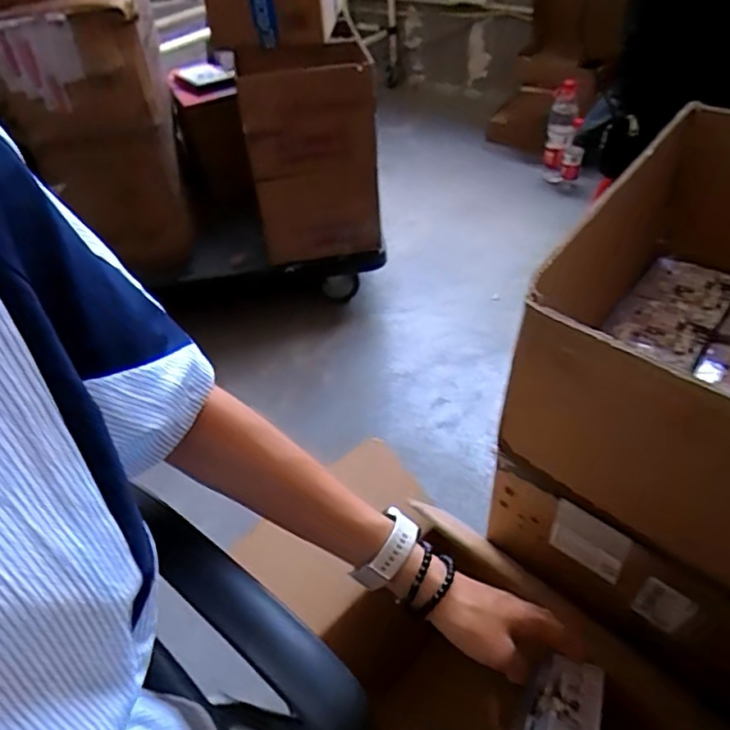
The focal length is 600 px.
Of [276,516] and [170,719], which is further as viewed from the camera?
[276,516]

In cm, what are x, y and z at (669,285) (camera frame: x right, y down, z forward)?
(43.6, -11.3, 86.2)

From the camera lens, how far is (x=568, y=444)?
0.55 metres

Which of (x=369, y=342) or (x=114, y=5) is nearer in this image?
(x=114, y=5)

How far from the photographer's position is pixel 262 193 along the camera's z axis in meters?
1.40

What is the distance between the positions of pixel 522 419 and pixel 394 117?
2381mm

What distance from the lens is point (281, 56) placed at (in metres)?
1.33

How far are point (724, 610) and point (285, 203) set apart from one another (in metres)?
1.18

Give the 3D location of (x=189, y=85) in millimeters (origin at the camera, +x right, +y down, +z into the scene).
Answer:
(-479, -764, 1649)

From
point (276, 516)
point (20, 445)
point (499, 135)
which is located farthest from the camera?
point (499, 135)

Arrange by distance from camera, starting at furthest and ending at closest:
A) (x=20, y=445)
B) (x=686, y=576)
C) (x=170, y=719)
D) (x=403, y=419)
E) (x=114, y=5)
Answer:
(x=403, y=419)
(x=114, y=5)
(x=686, y=576)
(x=170, y=719)
(x=20, y=445)

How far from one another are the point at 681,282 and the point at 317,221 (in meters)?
0.85

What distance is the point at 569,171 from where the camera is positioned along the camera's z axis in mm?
2184

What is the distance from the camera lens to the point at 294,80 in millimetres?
1239

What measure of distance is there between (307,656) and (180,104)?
5.256ft

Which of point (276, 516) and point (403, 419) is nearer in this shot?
point (276, 516)

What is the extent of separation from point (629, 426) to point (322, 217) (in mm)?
1108

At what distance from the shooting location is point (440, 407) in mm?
1407

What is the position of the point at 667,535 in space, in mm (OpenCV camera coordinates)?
(263, 148, 525)

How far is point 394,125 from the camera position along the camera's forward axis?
256.0 centimetres

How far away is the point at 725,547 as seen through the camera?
18.83 inches

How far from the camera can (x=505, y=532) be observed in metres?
0.72

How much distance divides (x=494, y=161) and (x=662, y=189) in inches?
63.94
